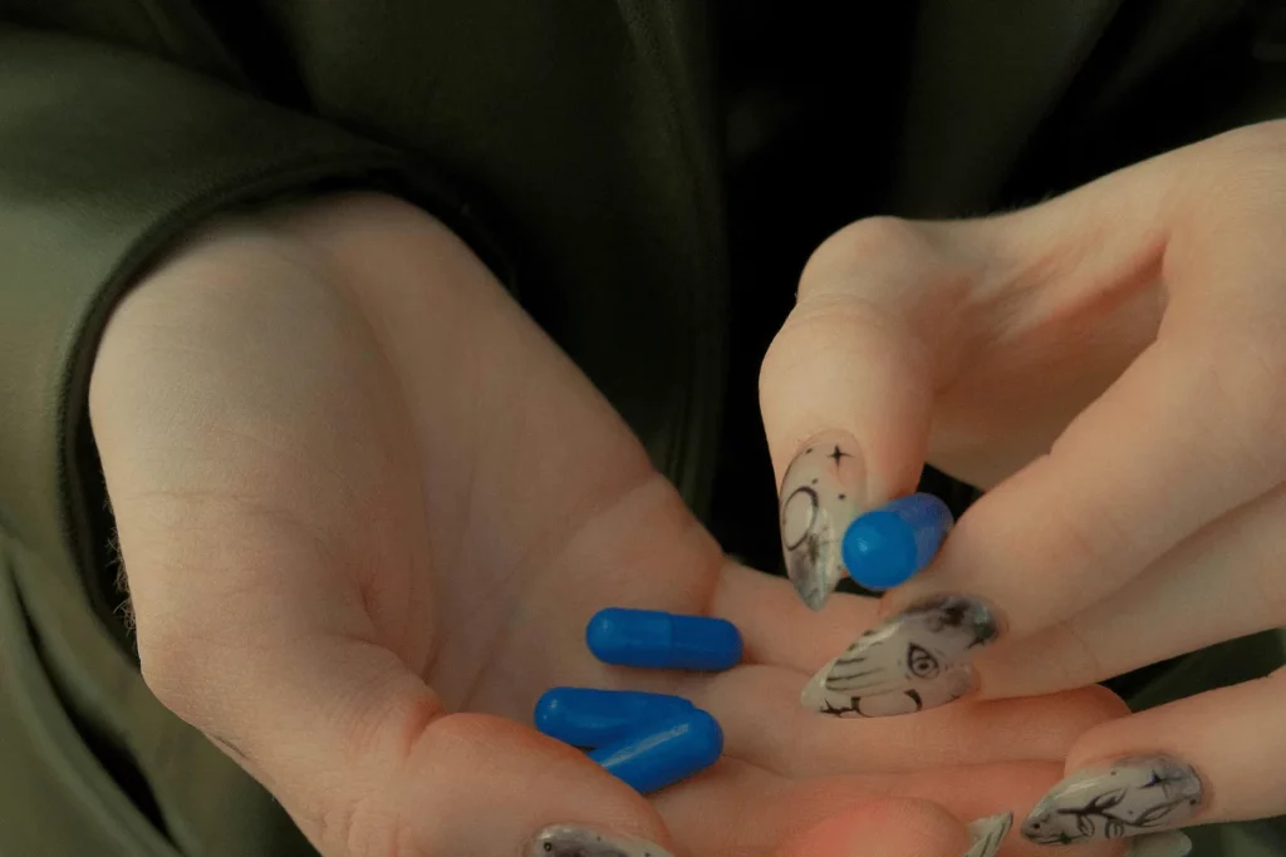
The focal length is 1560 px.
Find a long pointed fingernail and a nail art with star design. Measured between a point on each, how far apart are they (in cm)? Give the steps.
Long pointed fingernail: at (1117, 802), depth ≈ 17.1 cm
Nail art with star design: at (820, 513), depth ≈ 16.5 cm
Difference across the image ≈ 4.6 cm
Depth difference = 17.1 − 16.5 = 0.6 cm
Total distance = √(difference across the image² + depth difference²) = √(4.6² + 0.6²) = 4.6 cm
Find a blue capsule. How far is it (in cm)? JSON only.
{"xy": [602, 713], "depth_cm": 20.8}
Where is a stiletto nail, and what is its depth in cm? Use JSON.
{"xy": [907, 661], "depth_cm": 17.0}
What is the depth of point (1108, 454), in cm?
16.4
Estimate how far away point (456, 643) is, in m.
0.21
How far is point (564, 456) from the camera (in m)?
0.23
